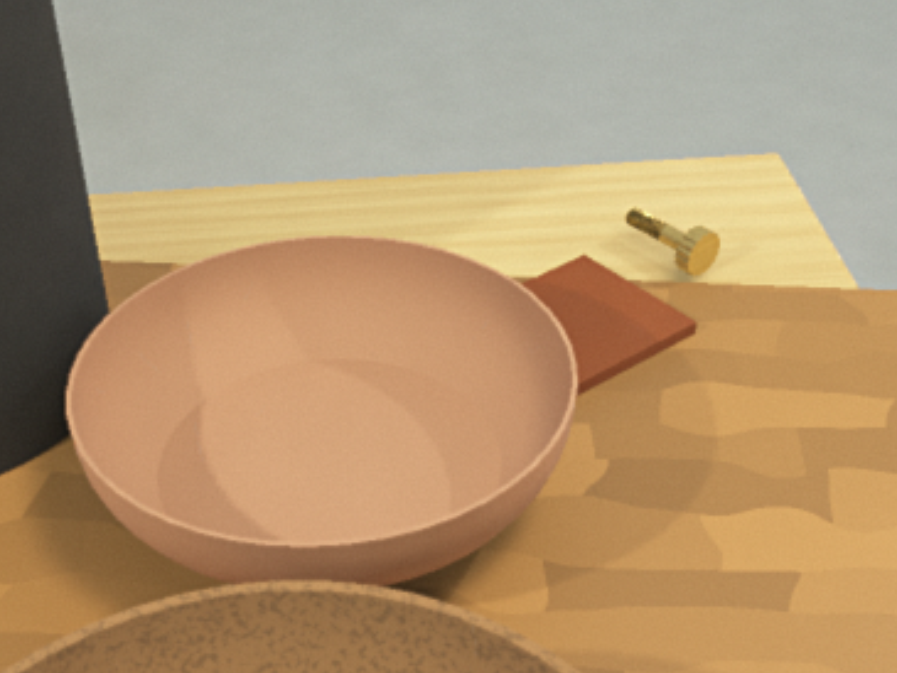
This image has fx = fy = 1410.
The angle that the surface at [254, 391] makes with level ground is 0°.
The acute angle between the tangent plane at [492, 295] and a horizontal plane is 82°.
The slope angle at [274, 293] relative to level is 65°.
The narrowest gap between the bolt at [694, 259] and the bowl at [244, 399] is 8 cm.
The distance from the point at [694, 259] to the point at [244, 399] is 14 cm.
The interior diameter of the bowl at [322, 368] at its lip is 12 cm.
